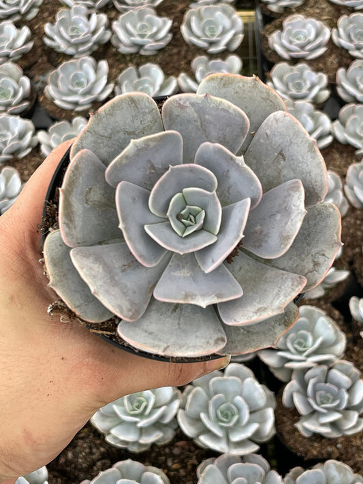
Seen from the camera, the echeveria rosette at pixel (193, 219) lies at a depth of 0.304m.
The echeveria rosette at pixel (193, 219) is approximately 0.130m in width.
